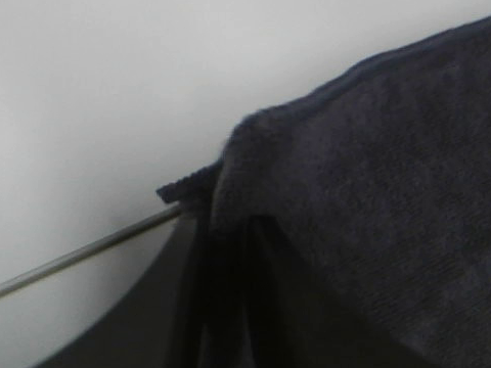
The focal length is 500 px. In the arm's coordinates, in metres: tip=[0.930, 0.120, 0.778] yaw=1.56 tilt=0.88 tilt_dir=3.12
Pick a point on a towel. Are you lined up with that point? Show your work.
Towel: at (410, 185)
Going straight down, the gripper lands at: (217, 294)
Gap right in the picture ~ 0.070 m
Gap up in the picture ~ 0.039 m
Picture right, in the arm's axes = (cos(yaw), sin(yaw)) = (cos(1.56), sin(1.56)) = (0.011, 1.000)
Picture up, in the arm's axes = (-sin(yaw), cos(yaw)) = (-1.000, 0.011)
Move = gap right * picture right + gap up * picture up = 0.070 * (0.011, 1.000) + 0.039 * (-1.000, 0.011) = (-0.038, 0.070) m
Goal = tip + move = (0.930, 0.120) + (-0.038, 0.070) = (0.892, 0.190) m
Distance to move = sqrt((-0.038)**2 + 0.070**2) = 0.080 m
Lined up (within 0.02 m)? 0.080 >= 0.02, so no
